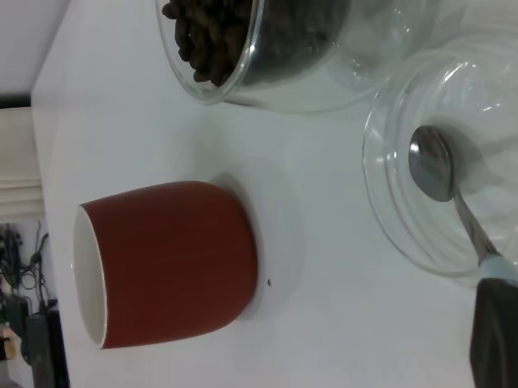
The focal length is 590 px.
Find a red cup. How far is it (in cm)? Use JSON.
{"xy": [166, 260], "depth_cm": 31.1}
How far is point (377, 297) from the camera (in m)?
0.260
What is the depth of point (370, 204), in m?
0.258
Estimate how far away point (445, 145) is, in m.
0.210
